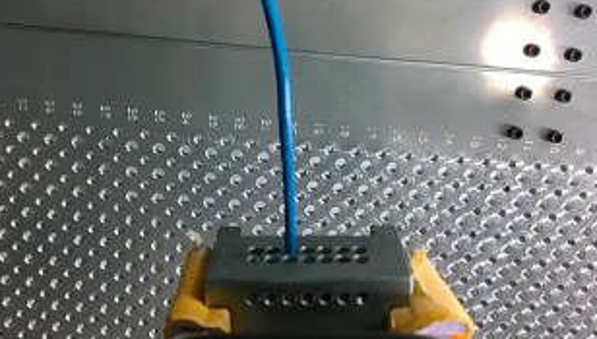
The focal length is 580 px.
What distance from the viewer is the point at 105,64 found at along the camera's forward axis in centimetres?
42.7

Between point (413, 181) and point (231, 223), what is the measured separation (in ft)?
0.483

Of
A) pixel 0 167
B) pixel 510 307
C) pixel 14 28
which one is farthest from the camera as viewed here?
pixel 510 307

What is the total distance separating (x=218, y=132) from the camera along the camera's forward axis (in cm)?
44.2

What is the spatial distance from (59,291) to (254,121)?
0.710 feet

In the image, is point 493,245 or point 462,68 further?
point 493,245

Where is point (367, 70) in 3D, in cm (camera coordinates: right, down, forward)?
(5.0, -7.2, 43.0)

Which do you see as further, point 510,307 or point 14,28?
point 510,307

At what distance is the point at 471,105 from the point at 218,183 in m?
0.201

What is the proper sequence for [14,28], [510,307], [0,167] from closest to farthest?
[14,28] → [0,167] → [510,307]

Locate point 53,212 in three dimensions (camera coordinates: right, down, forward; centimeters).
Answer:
(-19.3, 3.4, 46.0)

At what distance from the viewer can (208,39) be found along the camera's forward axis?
423 millimetres

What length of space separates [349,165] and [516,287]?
6.88 inches

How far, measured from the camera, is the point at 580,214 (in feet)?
1.515

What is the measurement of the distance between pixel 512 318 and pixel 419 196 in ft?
0.454

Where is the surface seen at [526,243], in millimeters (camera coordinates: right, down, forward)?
(183, 59, 468)

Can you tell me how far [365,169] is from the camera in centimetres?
45.2

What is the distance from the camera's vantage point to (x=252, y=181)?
1.484 ft

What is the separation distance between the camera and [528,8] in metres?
0.418

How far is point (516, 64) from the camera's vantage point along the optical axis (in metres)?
0.429

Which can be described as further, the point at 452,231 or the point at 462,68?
the point at 452,231

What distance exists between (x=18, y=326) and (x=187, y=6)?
0.982 ft

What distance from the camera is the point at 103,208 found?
0.458m
